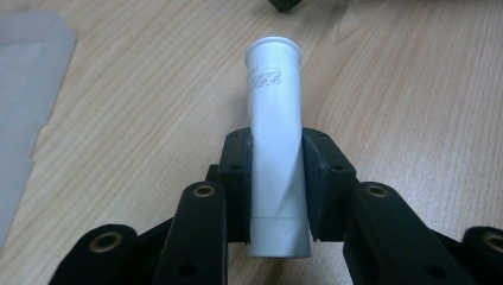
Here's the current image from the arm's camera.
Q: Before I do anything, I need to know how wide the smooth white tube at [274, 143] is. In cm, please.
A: It measures about 1.8 cm.
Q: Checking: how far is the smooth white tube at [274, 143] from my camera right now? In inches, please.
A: Around 3.7 in.
